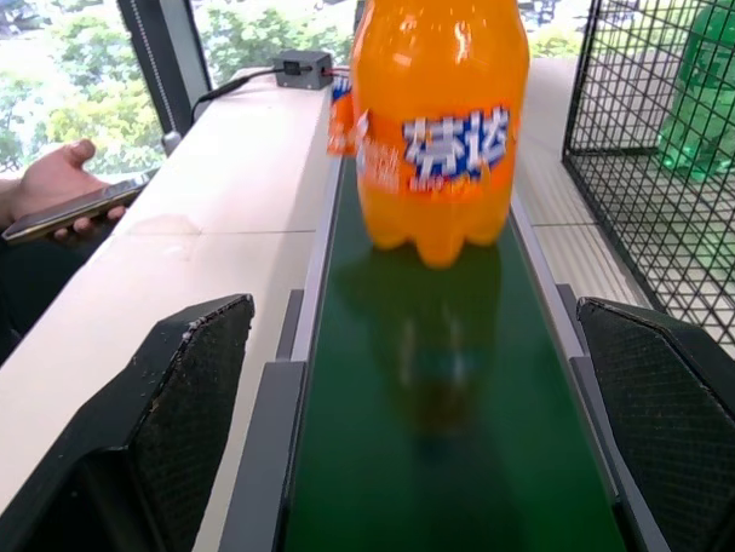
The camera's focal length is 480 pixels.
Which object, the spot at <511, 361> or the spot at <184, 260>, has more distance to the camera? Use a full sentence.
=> Of the spot at <511, 361> and the spot at <184, 260>, the one sitting further away is the spot at <184, 260>.
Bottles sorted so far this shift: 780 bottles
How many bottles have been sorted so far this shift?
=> 780 bottles
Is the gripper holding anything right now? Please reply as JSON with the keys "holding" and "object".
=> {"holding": false, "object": null}
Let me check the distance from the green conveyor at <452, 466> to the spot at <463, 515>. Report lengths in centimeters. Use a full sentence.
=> Measured in 3D, the distance from the green conveyor at <452, 466> to the spot at <463, 515> is 1.4 cm.
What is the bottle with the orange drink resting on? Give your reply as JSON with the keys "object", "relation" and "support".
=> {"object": "orange drink bottle", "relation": "on", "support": "green belt-like surface"}
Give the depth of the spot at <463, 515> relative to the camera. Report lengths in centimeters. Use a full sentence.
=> Relative to the camera, the spot at <463, 515> sits at a depth of 13.0 cm.
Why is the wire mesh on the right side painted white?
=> The wire mesh on the right is actually black, not white.
